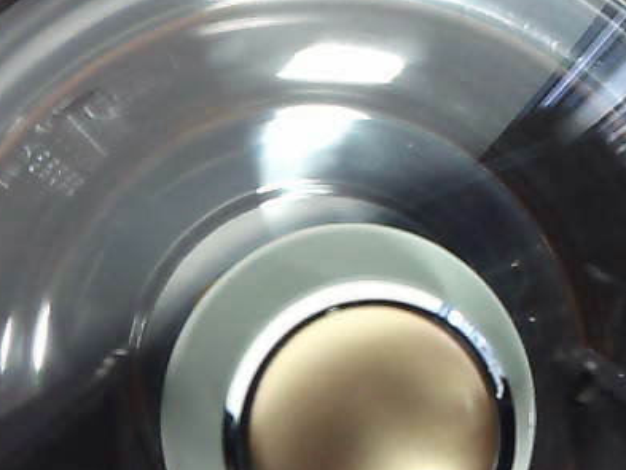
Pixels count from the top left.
Measured at the fingertips, my distance to the knob @ [373, 430] is 0.8 inches.
